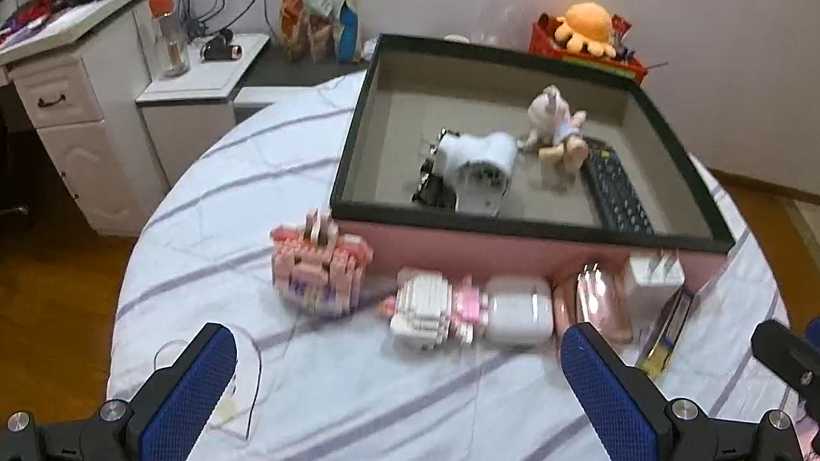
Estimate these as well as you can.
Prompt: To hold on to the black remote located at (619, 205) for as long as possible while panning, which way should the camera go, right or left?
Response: right

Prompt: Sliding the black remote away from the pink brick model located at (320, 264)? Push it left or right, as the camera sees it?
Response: right

